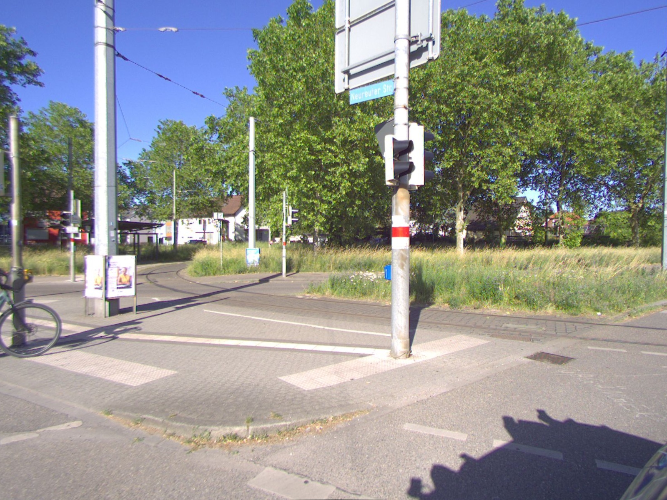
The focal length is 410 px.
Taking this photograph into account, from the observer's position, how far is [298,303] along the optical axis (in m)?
10.4

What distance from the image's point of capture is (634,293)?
31.5 feet

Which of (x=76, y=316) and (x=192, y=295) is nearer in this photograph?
(x=76, y=316)

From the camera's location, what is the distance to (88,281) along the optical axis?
9.01m

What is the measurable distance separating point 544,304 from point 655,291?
3638mm

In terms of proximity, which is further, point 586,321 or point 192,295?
point 192,295

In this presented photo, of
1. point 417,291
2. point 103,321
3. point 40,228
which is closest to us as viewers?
point 103,321

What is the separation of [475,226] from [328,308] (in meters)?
62.4

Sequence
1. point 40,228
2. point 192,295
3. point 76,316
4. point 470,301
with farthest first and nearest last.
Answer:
point 40,228 → point 192,295 → point 470,301 → point 76,316

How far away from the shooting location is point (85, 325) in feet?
24.9

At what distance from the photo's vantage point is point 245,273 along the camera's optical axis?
18878 mm

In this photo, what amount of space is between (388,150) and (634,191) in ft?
127

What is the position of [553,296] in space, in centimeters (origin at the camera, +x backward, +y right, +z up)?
(-928, 496, -102)

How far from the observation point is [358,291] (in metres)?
11.8

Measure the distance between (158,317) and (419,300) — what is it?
612 cm

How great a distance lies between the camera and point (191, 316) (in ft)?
28.3

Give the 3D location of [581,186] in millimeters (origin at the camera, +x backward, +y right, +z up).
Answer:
(-41905, 25412, 6278)

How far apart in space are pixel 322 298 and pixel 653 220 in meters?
34.9

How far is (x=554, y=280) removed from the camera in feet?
33.4

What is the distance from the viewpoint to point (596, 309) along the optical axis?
887 centimetres

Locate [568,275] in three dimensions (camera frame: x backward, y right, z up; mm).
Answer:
(-10183, 5831, -611)

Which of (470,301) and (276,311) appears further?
(470,301)

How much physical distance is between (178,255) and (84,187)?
48.4 feet
